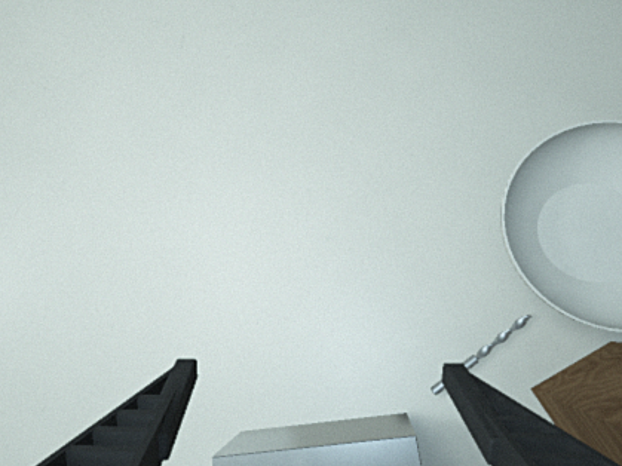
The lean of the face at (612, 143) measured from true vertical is 40°.
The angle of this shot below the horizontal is 78°.
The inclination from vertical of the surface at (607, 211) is 90°.
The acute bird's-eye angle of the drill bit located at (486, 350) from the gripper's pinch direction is 38°.
